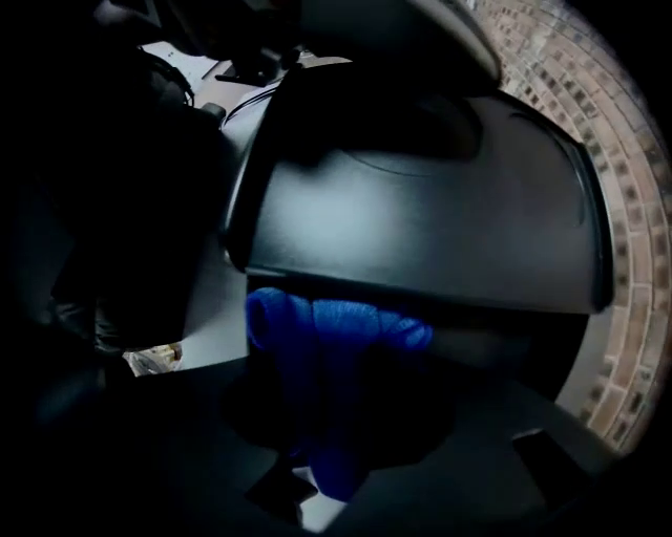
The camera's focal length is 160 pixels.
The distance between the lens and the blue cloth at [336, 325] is 4 inches.
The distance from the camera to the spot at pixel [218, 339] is 6 inches.
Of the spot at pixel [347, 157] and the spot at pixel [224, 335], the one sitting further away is the spot at pixel [224, 335].
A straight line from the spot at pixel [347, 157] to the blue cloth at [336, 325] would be 4 inches long.
